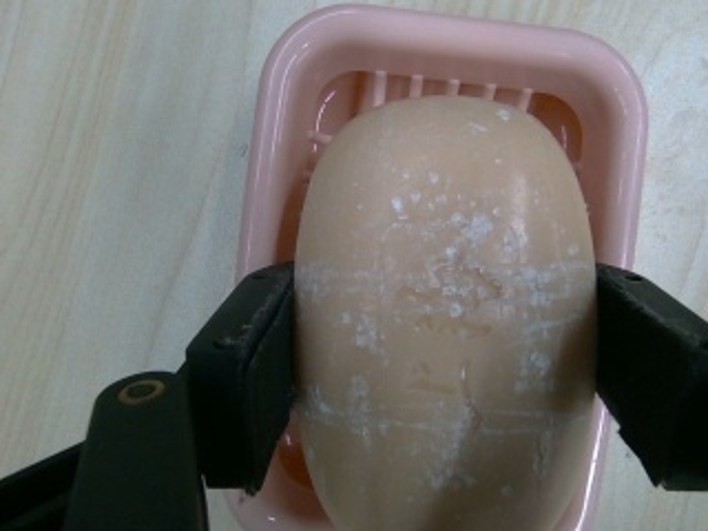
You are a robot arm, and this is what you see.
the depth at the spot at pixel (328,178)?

The spot at pixel (328,178) has a depth from the camera of 8.3 cm.

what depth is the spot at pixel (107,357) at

From the lens, the spot at pixel (107,357) is about 14.4 cm away.

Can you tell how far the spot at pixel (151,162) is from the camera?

The range from the camera to the spot at pixel (151,162) is 14.1 cm.

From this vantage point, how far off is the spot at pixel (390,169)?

The camera's distance to the spot at pixel (390,169) comes out to 7.7 cm.

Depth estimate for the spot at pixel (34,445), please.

By my estimate, the spot at pixel (34,445) is 14.7 cm from the camera.

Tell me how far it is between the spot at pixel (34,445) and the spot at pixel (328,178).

From the spot at pixel (34,445) to the spot at pixel (328,178) it is 12.8 cm.

